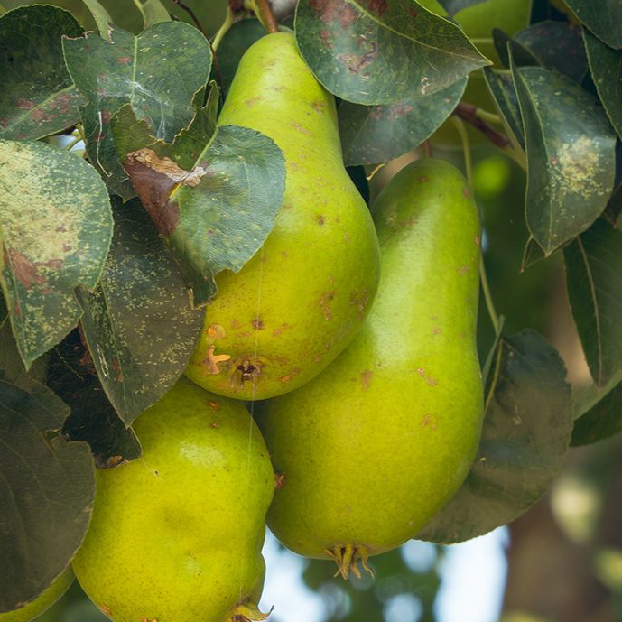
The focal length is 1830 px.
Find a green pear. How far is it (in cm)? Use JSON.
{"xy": [390, 386], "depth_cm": 52.6}
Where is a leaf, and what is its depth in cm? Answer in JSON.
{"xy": [35, 227], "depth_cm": 44.2}
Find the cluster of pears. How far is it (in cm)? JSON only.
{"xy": [311, 430], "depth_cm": 52.6}
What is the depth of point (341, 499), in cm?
52.8
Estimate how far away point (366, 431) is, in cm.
52.3
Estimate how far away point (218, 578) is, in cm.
50.7
